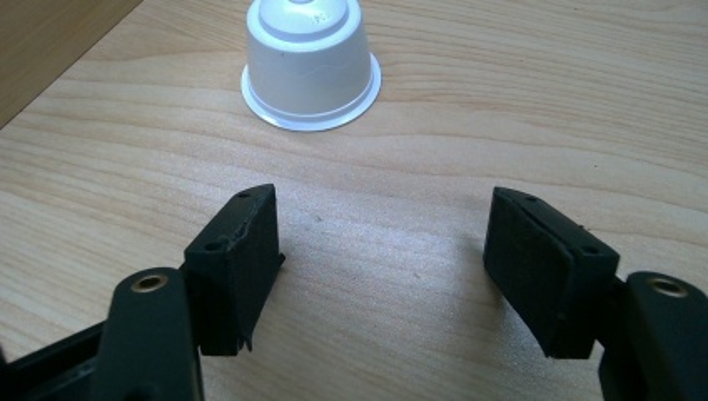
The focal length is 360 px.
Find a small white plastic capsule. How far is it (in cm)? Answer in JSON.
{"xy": [309, 57], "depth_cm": 11.4}
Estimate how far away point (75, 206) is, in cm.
11.6
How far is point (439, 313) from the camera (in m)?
0.101
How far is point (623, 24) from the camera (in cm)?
16.2
